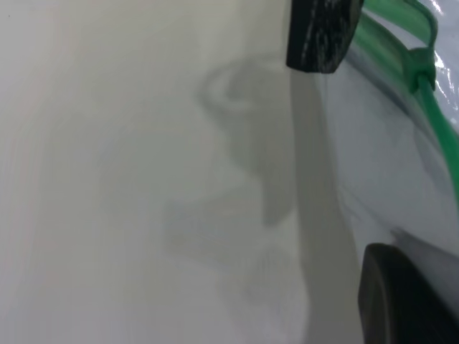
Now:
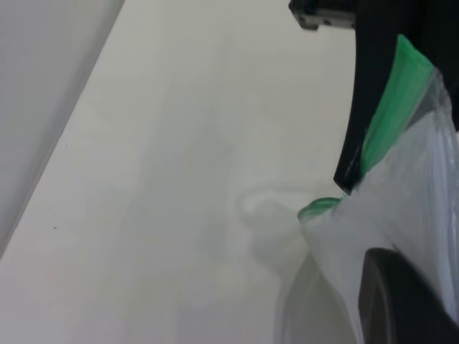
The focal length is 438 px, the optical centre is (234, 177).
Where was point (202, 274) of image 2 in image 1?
[137, 186]
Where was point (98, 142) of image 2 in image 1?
out of view
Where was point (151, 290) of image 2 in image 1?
[75, 219]
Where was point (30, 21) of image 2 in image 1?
out of view
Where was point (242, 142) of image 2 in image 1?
out of view
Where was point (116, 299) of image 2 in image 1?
[32, 239]
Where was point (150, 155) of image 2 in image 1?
[41, 32]
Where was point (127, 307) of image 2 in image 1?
[47, 247]
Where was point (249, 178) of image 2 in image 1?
[180, 40]
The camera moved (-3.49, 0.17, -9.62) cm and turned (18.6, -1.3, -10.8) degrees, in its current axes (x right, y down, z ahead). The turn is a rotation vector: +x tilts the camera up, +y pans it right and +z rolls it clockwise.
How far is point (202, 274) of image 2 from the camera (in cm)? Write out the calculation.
Same point in image 1: (137, 186)
Lens distortion: small
With the camera's turn undone = (137, 186) rotated by (-18.6, 1.3, 10.8) degrees = (129, 314)
Parallax in x = 129 - 202 = -73 px
Pixels from centre = 129 - 234 = -105 px
Depth = (focal length * move right - pixels from centre * move ahead) / parallax = (438 * (-3.49) - (-105) * (-9.62)) / (-73) = (-1528.62 - 1010.1) / (-73) = -2538.72 / (-73) = 34.8 cm
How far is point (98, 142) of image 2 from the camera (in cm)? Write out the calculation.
Same point in image 1: out of view, so can't triangulate
Estimated depth ~ 44.5 cm
